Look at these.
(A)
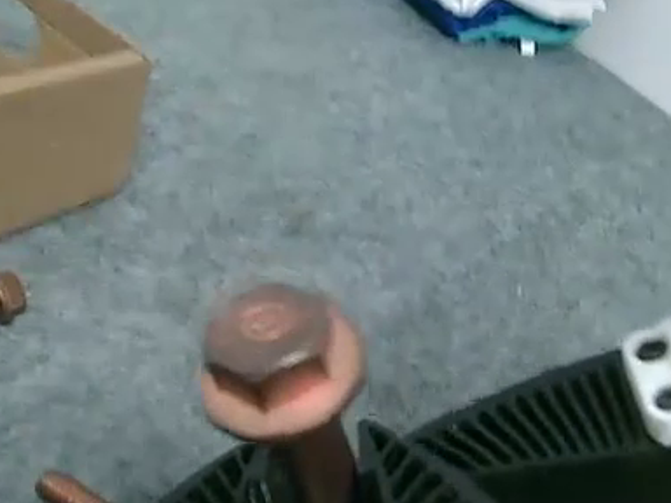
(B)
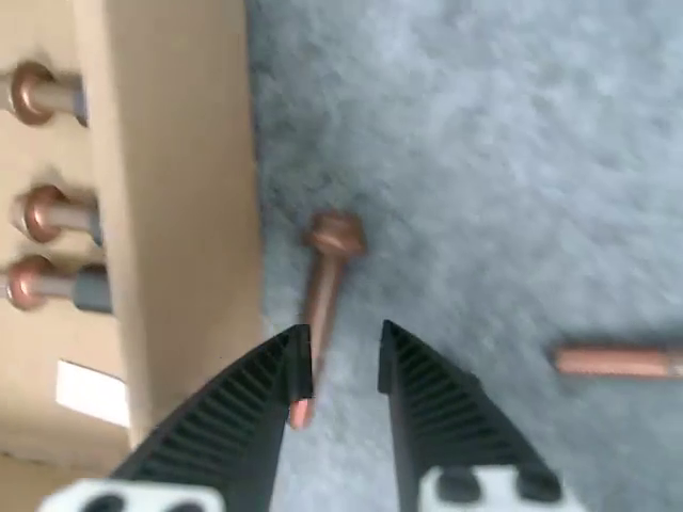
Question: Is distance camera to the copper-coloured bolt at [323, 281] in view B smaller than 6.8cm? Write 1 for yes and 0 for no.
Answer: 0

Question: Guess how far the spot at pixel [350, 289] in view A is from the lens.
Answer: I'd say 35.7cm.

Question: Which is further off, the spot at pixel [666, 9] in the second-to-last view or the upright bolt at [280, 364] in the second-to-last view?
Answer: The more distant is the spot at pixel [666, 9] in the second-to-last view.

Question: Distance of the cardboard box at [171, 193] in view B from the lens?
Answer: I'd estimate 11.1cm.

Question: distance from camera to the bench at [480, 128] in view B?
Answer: I'd say 13.9cm.

